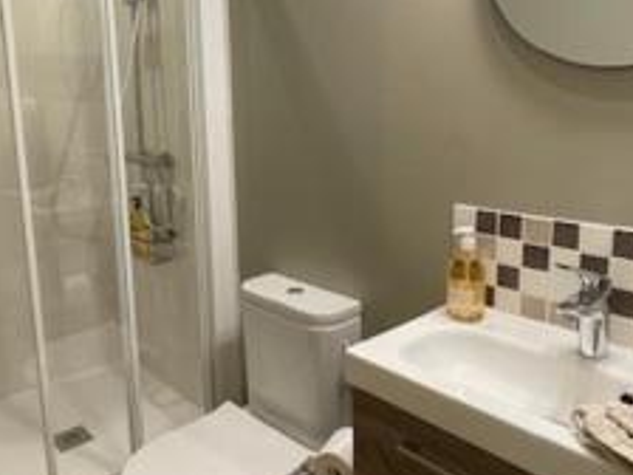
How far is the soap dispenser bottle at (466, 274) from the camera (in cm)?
124.7
